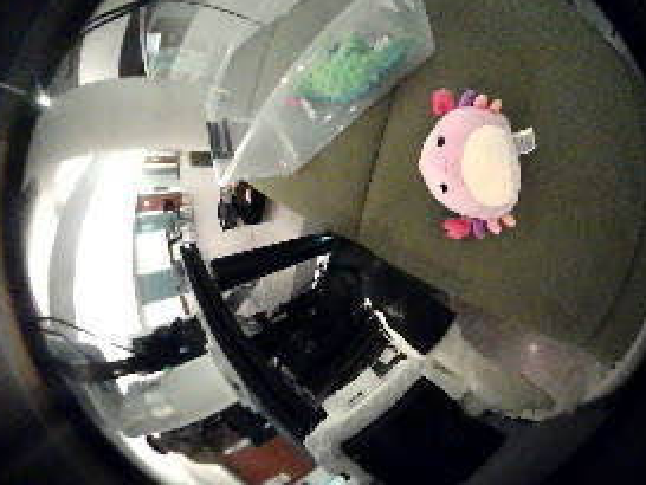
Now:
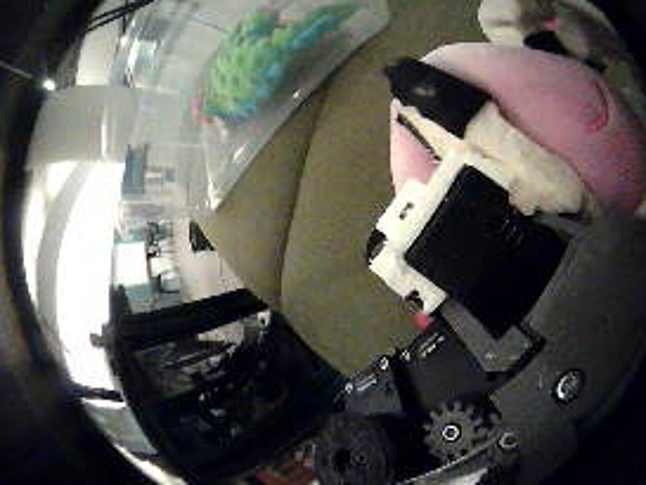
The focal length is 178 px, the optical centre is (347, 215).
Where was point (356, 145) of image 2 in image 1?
[417, 122]
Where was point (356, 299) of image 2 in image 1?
[420, 203]
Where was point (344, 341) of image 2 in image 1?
[411, 236]
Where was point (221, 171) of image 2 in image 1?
[318, 136]
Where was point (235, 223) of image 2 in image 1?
[317, 176]
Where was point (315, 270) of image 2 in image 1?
[393, 193]
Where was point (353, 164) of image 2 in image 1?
[416, 131]
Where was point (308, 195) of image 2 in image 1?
[387, 149]
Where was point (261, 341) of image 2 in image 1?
[315, 286]
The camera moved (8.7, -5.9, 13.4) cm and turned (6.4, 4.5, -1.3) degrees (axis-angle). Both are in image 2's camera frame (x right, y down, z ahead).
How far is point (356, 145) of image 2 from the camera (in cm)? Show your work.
Same point in image 1: (417, 122)
Lens distortion: too large to triangulate
Estimated depth ≈ 14.2 cm
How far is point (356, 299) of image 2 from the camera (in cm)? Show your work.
Same point in image 1: (420, 203)
Lens distortion: small
Corrected for the turn = (420, 203) rotated by (-6.4, -4.5, 1.3) degrees = (404, 224)
Parallax in y = 224 - 299 = -75 px
Pixels from centre = 224 - 215 = 9 px
Depth = (focal length * move down - pixels from centre * move ahead) / parallax = (178 * (-5.9) - 9 * 13.4) / (-75) = (-1050.2 - 120.6) / (-75) = -1170.8 / (-75) = 15.6 cm
